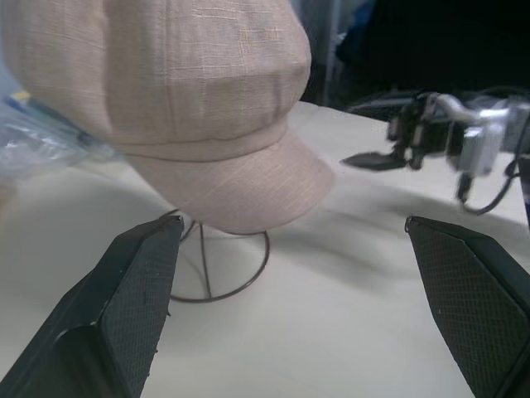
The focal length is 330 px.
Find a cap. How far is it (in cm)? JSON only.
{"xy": [190, 84], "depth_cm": 17.6}
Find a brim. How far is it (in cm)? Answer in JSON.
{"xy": [257, 192], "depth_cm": 24.0}
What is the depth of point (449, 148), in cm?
29.4
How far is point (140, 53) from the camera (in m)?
0.172
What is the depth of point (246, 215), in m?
0.243
